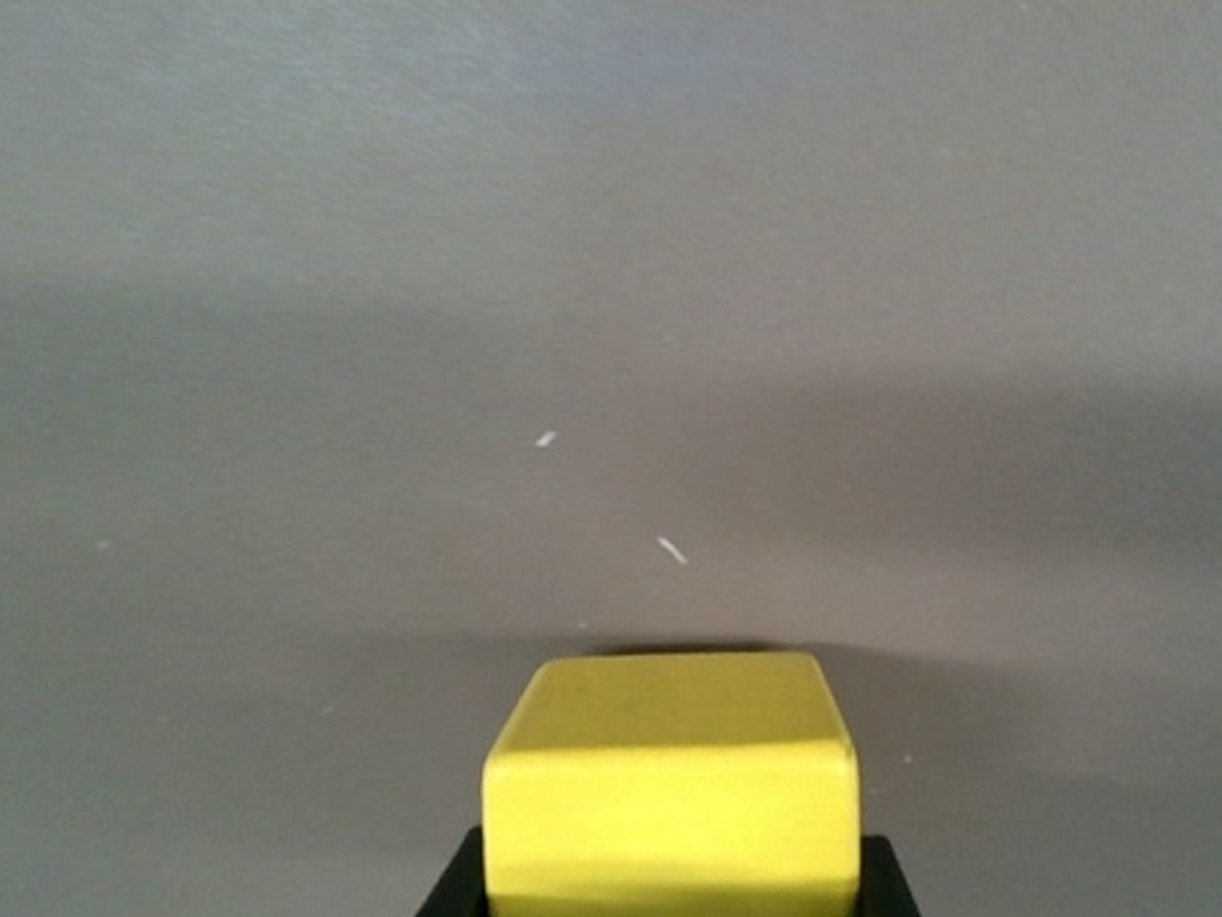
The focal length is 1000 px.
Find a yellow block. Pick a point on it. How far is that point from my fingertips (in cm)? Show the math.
Where the fingertips would meet: pixel (688, 887), depth ≈ 16.4 cm
Yellow block: pixel (671, 792), depth ≈ 13.4 cm
Forward = object depth − fingertip depth = 13.4 − 16.4 = -3.0 cm
Right of the fingertips ≈ 0.0 cm
Down from the fingertips ≈ -2.4 cm
Straight-line distance = √(forward² + right² + down²) = √((-3.0)² + 0.0² + (-2.4)²) = 3.8 cm
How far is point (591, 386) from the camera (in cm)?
17.6
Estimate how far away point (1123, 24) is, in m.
0.156
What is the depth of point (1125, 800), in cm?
19.4
